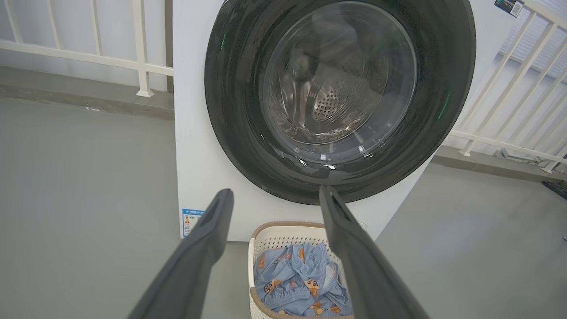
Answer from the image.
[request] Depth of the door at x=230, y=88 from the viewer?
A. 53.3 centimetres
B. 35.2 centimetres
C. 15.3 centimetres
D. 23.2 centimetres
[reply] B. 35.2 centimetres
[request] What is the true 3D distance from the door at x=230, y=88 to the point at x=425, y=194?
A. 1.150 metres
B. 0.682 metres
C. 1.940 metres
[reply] A. 1.150 metres
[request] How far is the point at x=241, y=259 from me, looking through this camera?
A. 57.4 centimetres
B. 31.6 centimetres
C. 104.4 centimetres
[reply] A. 57.4 centimetres
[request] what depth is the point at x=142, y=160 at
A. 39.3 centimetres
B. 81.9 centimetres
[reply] B. 81.9 centimetres
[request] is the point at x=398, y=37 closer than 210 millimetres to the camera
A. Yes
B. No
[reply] B. No
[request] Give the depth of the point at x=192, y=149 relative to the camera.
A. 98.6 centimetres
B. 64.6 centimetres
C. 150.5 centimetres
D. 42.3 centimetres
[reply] D. 42.3 centimetres
